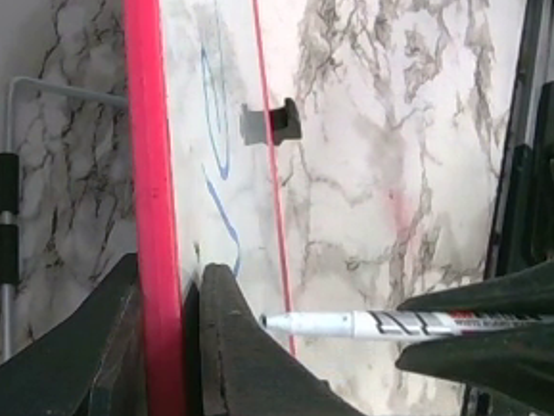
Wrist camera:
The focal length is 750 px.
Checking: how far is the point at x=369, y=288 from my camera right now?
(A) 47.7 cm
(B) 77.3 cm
(A) 47.7 cm

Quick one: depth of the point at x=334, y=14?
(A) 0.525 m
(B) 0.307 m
(A) 0.525 m

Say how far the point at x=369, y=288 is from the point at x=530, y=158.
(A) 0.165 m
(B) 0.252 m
(B) 0.252 m

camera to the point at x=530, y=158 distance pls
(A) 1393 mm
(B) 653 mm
(B) 653 mm

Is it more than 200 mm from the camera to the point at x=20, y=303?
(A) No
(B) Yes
(B) Yes

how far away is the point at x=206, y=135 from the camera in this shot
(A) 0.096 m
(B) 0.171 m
(B) 0.171 m

